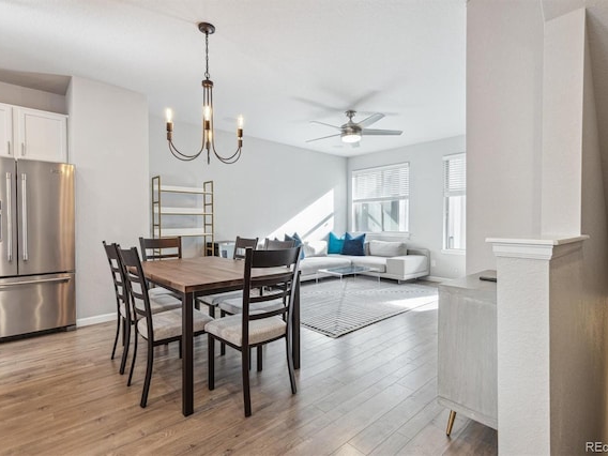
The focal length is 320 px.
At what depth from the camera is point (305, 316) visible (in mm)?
3922

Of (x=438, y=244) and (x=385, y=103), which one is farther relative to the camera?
(x=438, y=244)

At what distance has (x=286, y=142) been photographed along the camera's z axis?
21.1ft

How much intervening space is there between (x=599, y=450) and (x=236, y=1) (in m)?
3.63

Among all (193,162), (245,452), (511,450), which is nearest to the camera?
(511,450)

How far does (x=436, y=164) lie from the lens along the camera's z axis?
606 cm

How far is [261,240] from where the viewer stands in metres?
6.18

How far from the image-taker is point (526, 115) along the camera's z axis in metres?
2.15

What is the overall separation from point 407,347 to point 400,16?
2.74 m

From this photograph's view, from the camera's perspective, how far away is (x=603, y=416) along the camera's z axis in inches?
79.6

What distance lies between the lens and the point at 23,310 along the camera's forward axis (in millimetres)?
3224

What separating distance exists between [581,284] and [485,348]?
0.53m

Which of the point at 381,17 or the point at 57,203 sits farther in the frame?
the point at 57,203

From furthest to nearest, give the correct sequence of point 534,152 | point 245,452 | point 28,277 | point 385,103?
point 385,103 > point 28,277 > point 534,152 > point 245,452

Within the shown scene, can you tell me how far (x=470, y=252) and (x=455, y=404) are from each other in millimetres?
1177

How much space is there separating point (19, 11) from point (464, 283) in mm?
3552

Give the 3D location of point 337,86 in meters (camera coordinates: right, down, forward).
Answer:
(0.39, -1.60, 3.66)

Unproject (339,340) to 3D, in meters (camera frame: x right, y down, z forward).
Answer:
(0.35, 1.09, 3.12)

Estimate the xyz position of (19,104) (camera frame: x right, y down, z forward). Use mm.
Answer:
(-3161, -1377, 3704)

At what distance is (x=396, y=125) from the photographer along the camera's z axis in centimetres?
516

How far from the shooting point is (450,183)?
5923mm

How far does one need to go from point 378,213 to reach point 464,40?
4.66 meters

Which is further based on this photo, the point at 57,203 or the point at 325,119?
the point at 325,119
